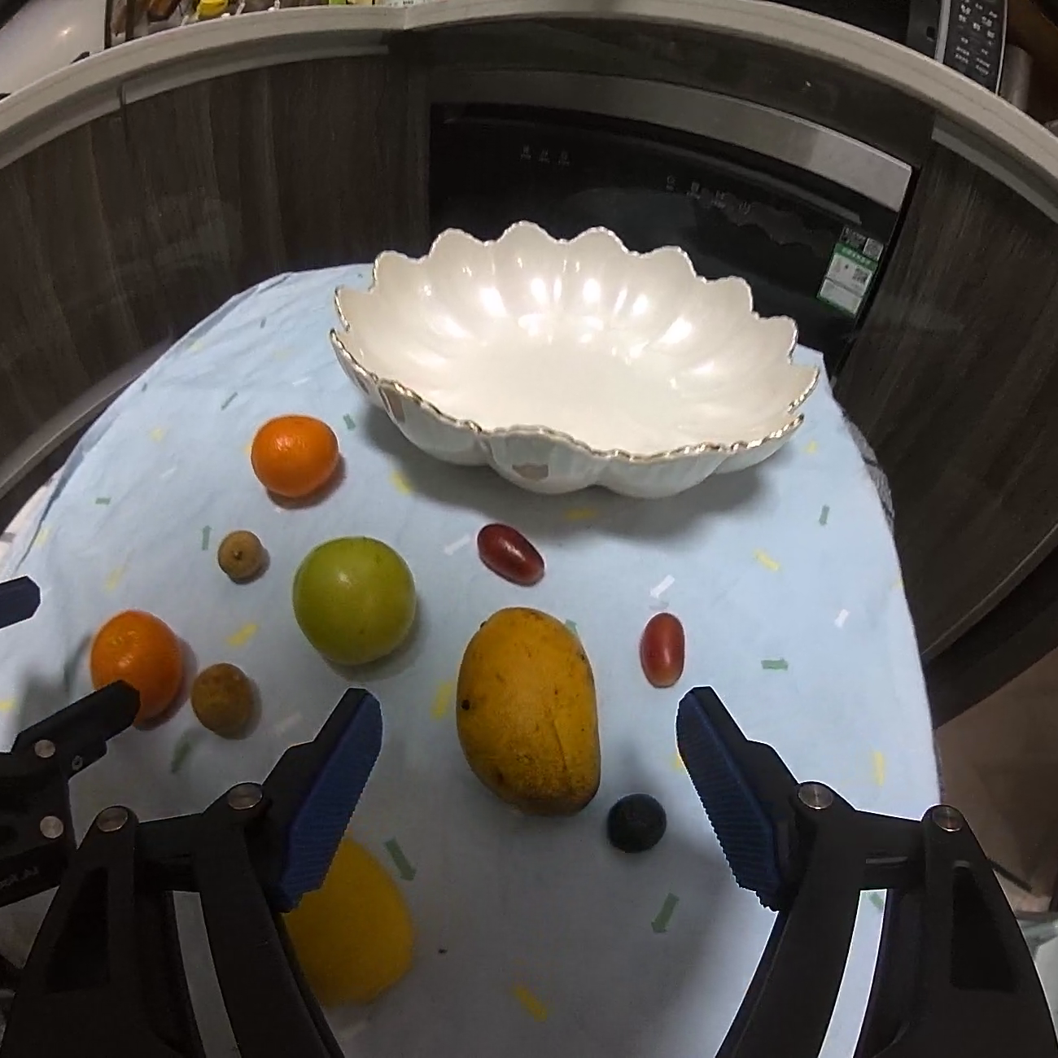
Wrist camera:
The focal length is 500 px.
If the dark round fruit at <636, 820> shifted slightly right in the frame, would the horizontal distance between the dark round fruit at <636, 820> and the green apple shrink? Format: JSON
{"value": "no"}

In a left-right mirrored copy of the photo, which side of the orange at <297, 449> is the yellow fruit at <527, 703> on, right or left? Format: JSON
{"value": "left"}

In image coordinates where y increases downward, which object has the bigger y value: the orange at <297, 449> or the yellow fruit at <527, 703>? Format: JSON
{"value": "the yellow fruit"}

Which way do you tap the orange at <297, 449>, right or left in this view, to close the gap between it and the dark round fruit at <636, 820>? Format: JSON
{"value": "right"}

Assuming x increases rightward, does the green apple have a larger x-coordinate than the image's centre pixel? Format: JSON
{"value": "no"}

With the dark round fruit at <636, 820> in the right hand and the orange at <297, 449> in the left, each pinched across its width, which hand has the smaller gap between its fingers, left arm or right arm? Format: JSON
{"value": "right arm"}

